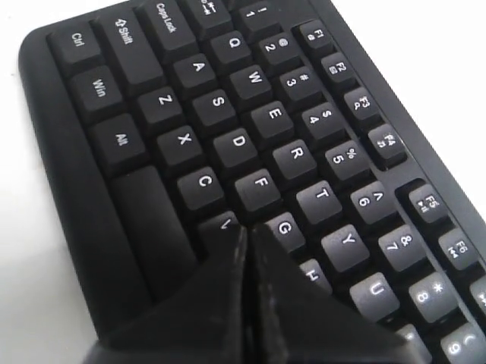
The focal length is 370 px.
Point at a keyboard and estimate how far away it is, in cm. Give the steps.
Location: (191, 117)
Opposite edges: (50, 182), (456, 182)
Span in the image = 456 - 50 = 406 px
Actual span ≈ 15.9 cm
Distance from the camera = focal length * actual span / span in the image = 370 * 15.9 / 406 = 14.5 cm
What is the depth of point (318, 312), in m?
0.067
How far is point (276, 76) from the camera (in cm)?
16.0
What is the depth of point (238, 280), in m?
0.082
